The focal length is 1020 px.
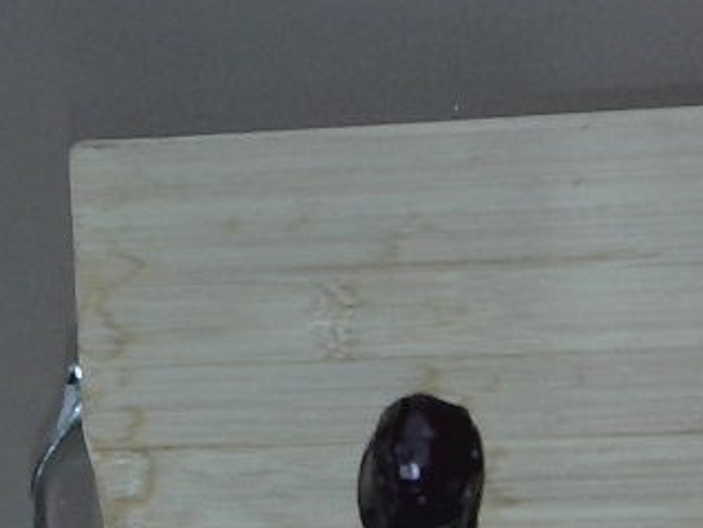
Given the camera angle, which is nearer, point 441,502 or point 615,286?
point 441,502

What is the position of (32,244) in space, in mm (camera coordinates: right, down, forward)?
(-94, -6, 301)

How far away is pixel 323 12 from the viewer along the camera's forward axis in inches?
11.52

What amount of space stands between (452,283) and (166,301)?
0.080 meters

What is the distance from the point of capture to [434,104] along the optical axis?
0.961 feet

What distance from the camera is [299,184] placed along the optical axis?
28.6 cm

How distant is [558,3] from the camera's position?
289mm

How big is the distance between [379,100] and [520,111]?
41 mm

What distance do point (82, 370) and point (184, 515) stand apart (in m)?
0.050

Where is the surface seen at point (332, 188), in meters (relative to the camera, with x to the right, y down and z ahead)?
(-0.005, -0.021, 0.285)

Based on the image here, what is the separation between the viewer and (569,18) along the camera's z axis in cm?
28.9

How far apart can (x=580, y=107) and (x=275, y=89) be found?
8.8 centimetres

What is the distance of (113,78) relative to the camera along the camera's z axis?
297 mm

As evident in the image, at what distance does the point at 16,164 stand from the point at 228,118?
0.065m

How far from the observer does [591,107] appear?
291 mm

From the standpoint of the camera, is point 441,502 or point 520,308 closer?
point 441,502

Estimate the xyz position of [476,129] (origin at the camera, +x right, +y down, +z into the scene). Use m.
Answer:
(0.035, -0.038, 0.283)

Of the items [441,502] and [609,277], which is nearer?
[441,502]

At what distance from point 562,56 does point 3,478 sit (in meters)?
0.204

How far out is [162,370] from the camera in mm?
290

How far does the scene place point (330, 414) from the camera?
0.289 metres
